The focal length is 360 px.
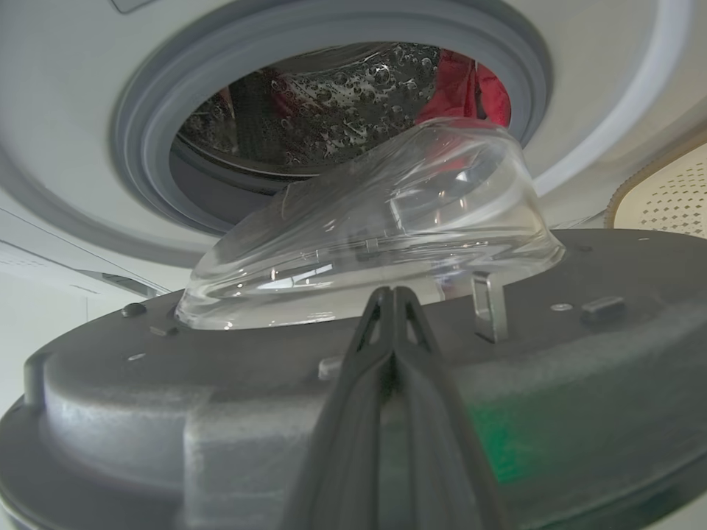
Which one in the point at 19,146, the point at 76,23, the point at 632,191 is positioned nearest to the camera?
the point at 76,23

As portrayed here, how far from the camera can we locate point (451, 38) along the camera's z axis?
0.707 ft

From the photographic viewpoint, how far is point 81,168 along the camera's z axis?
0.949 feet

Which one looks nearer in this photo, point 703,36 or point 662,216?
point 703,36

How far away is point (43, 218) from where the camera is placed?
32.2 cm

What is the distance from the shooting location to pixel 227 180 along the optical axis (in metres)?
0.392

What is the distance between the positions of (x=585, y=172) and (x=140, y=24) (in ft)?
1.312

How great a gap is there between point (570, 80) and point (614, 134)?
8.5 centimetres

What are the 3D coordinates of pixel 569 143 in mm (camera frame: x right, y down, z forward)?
(204, -116, 335)

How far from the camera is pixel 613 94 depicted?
274 millimetres

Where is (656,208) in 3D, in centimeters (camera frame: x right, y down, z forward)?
(34.9, -6.6, 39.4)

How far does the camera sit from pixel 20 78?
0.209 m

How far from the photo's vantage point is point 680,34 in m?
0.208

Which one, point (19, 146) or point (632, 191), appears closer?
point (19, 146)

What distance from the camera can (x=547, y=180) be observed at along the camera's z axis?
1.254 ft

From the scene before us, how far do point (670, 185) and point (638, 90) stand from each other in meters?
0.176

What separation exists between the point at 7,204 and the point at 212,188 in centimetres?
15.8

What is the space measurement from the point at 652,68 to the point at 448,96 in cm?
15.8

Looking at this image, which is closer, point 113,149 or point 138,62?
point 138,62

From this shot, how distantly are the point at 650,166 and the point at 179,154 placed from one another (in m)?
0.466

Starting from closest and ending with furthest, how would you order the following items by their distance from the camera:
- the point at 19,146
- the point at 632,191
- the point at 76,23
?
the point at 76,23 < the point at 19,146 < the point at 632,191

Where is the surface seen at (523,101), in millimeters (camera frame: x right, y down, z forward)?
(133, -128, 282)

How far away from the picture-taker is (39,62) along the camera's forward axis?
202 millimetres
